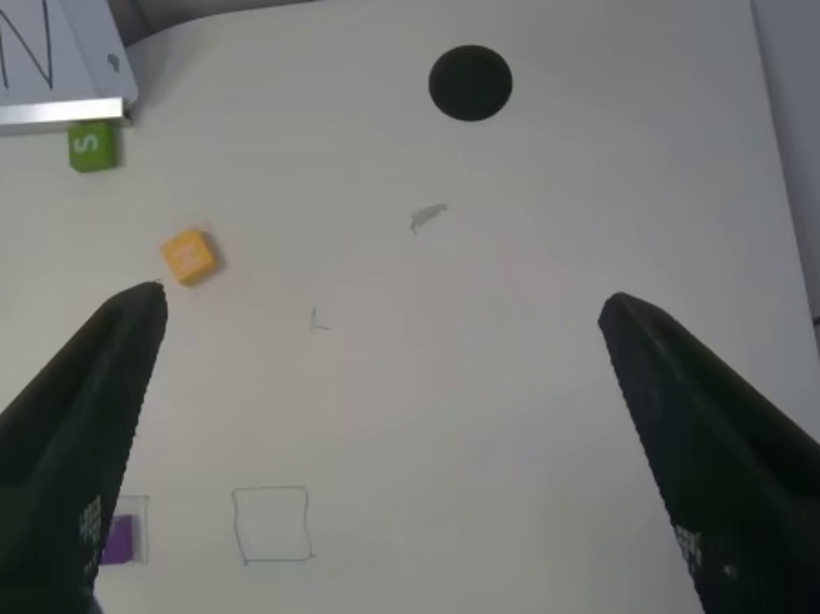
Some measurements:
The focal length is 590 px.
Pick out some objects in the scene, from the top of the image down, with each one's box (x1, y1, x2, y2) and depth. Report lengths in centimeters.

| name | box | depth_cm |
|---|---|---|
| green letter cube | [67, 120, 117, 173] | 42.2 |
| orange cube | [160, 230, 219, 284] | 40.5 |
| purple cube | [100, 516, 135, 565] | 38.4 |

